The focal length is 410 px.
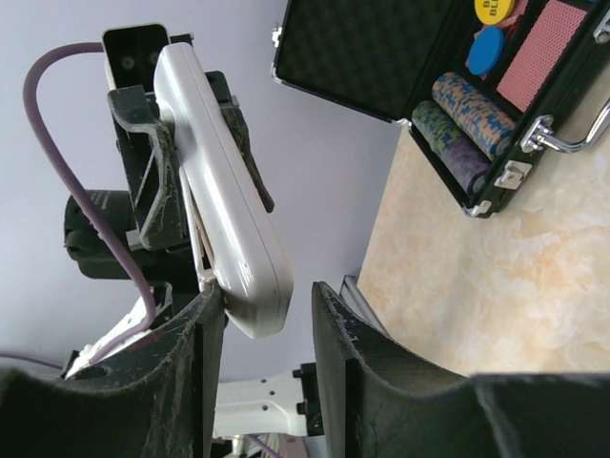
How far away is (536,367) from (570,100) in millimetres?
234

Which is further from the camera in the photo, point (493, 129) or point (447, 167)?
point (447, 167)

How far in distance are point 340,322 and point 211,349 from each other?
1.33 inches

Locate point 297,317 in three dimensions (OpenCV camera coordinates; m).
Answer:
(-0.016, 0.180, 0.843)

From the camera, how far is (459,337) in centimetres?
47.8

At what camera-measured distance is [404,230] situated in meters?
0.63

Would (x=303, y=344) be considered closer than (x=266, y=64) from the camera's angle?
No

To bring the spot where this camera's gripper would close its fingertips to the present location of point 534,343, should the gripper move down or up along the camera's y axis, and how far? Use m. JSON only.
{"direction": "down", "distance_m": 0.081}

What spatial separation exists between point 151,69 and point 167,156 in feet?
0.48

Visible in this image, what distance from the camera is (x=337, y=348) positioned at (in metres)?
0.09

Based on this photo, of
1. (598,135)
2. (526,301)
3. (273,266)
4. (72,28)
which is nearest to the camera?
(273,266)

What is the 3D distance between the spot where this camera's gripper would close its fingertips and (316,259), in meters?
0.66

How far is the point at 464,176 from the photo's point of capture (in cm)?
43.5

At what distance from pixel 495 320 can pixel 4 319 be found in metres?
0.80

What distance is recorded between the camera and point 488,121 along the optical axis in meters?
0.41

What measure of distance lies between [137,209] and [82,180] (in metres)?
0.53

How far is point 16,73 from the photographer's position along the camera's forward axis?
581 millimetres

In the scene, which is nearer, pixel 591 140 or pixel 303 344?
pixel 591 140

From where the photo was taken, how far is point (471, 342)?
1.506 ft

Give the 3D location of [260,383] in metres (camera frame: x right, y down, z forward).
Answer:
(-0.056, 0.193, 0.511)

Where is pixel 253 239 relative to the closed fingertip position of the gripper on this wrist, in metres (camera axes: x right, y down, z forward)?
(-0.004, -0.018, -0.013)

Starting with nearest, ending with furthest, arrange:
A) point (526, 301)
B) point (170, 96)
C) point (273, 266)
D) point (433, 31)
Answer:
point (273, 266)
point (170, 96)
point (526, 301)
point (433, 31)

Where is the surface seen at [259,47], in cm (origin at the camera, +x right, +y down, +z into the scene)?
(-7.2, -28.4, 64.2)

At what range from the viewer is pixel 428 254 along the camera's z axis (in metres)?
0.56

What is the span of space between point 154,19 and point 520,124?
51.7 centimetres

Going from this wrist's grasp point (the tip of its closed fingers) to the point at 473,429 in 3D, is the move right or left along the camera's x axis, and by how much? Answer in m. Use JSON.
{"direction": "right", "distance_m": 0.028}

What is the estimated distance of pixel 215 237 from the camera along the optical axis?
0.469 ft
